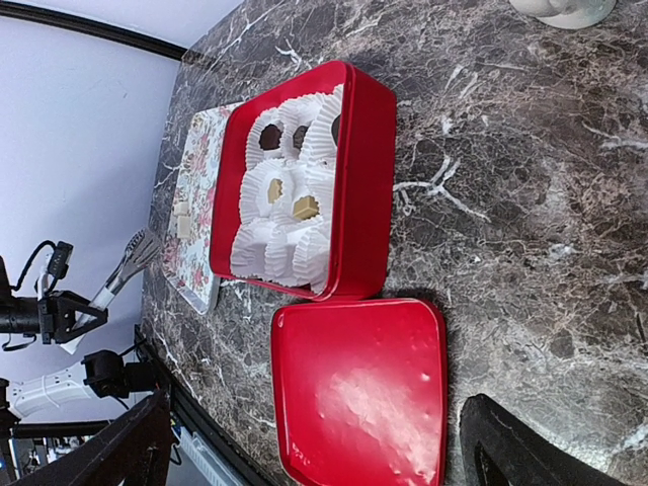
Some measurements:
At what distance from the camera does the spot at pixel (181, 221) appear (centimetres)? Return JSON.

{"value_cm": 55.9}

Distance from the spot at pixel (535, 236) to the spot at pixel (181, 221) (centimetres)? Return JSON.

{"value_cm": 52.2}

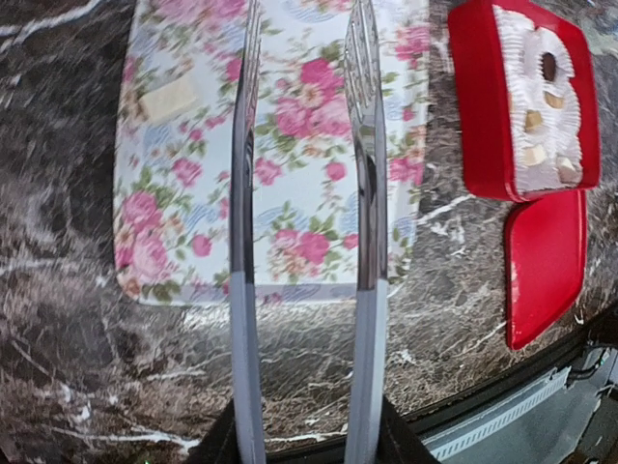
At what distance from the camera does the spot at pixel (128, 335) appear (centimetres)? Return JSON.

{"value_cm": 21.5}

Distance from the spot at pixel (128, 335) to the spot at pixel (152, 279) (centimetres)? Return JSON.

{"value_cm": 5.1}

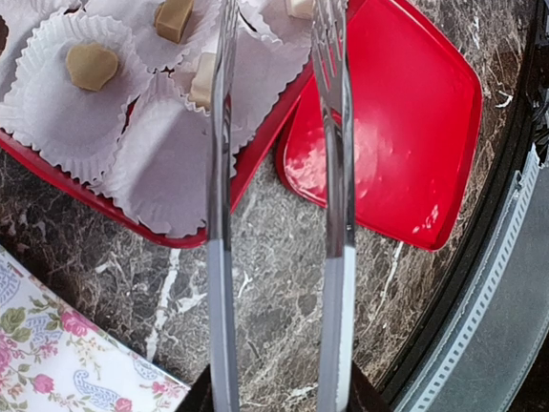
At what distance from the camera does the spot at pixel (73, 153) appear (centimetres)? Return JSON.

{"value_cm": 13.0}

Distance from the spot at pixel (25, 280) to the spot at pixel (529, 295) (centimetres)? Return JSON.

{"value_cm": 62.2}

